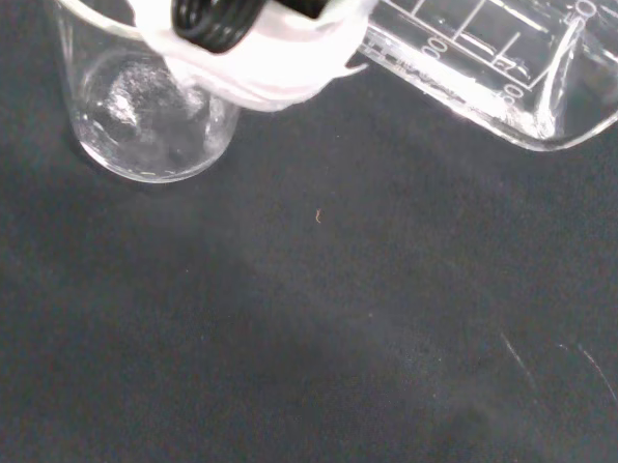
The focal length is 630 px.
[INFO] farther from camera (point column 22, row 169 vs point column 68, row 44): point column 22, row 169
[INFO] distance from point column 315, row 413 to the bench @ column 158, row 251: 3.3 inches
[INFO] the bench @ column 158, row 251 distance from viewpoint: 9.5 inches
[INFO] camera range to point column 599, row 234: 11.7 inches
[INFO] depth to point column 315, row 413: 9.3 inches
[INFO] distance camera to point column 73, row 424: 8.4 inches
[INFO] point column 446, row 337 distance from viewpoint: 10.2 inches
